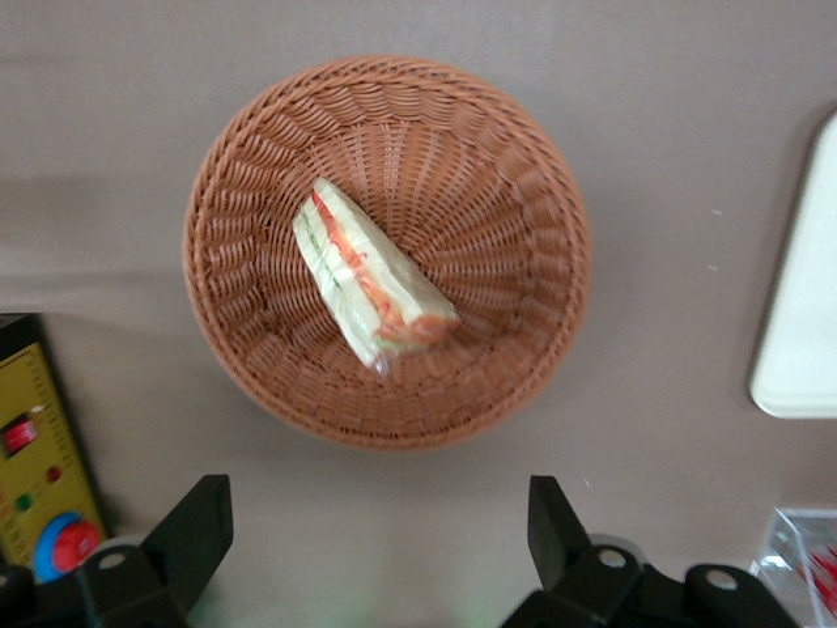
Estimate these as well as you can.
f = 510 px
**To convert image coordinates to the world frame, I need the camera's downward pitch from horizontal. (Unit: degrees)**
68°

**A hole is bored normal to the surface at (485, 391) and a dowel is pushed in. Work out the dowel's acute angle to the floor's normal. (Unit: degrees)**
61°

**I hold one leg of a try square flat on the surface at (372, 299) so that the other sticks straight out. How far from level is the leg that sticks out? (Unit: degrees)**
42°

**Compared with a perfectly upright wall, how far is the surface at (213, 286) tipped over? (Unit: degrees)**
30°

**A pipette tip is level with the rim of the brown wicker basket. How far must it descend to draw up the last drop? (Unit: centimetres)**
4.4 cm

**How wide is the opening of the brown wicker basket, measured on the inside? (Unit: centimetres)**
27.3 cm

